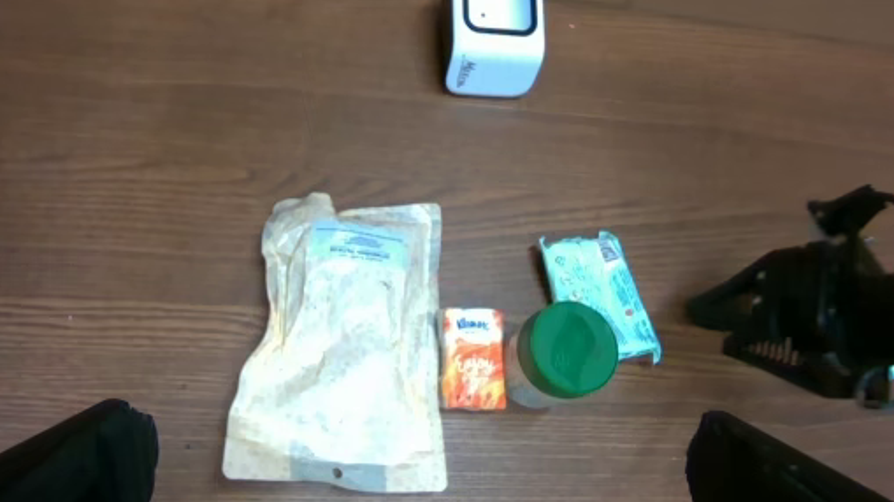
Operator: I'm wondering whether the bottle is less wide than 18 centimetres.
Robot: yes
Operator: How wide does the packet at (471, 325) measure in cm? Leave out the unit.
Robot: 4.7
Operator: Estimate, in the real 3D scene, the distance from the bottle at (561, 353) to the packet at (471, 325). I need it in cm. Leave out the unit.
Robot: 7.6
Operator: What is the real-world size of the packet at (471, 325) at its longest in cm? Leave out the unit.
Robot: 7.5
